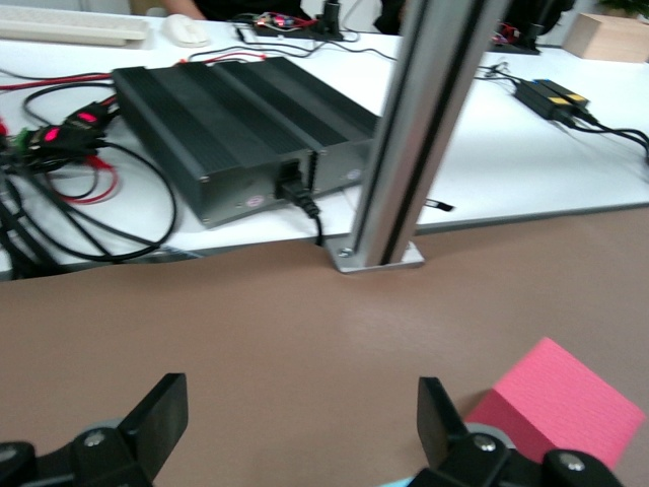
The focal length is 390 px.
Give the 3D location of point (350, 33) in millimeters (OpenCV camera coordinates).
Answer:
(53, -498, 910)

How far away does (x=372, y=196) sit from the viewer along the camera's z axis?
298mm

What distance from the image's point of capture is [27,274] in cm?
29.9

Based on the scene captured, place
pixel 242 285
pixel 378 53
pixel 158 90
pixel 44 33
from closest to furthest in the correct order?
pixel 242 285 → pixel 158 90 → pixel 44 33 → pixel 378 53

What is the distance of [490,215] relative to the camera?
1.494ft

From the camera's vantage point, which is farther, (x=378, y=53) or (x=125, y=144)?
(x=378, y=53)

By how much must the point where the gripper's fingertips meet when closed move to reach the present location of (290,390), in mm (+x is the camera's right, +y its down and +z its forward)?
(-14, 29, 88)

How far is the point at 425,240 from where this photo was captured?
1.256 ft

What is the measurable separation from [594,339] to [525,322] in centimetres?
5.9

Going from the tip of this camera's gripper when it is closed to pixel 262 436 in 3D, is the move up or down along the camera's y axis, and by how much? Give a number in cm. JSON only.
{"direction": "down", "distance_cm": 4.8}

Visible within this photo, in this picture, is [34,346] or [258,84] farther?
[258,84]

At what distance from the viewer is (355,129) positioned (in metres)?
0.425

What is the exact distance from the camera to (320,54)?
776 millimetres

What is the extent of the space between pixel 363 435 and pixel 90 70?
0.623 metres

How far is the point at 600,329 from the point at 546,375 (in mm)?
162

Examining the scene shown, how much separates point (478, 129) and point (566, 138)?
16.5cm

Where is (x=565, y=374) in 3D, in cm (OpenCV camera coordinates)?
(13.5, 7.2, 22.1)

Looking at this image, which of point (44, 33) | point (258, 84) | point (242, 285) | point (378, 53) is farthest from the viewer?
point (378, 53)

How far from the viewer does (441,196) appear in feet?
1.535

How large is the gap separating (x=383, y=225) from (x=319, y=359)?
11.1 centimetres

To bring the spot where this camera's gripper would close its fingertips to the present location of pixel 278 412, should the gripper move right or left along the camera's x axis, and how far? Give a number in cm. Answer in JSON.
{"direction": "left", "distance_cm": 2.0}

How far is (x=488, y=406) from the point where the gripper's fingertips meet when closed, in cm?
11.5

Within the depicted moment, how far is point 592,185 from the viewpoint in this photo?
549 mm

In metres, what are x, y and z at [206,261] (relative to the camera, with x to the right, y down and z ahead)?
(-0.098, 0.011, 0.319)

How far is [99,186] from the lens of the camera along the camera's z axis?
15.25 inches

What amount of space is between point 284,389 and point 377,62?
0.724 meters

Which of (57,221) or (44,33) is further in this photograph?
(44,33)
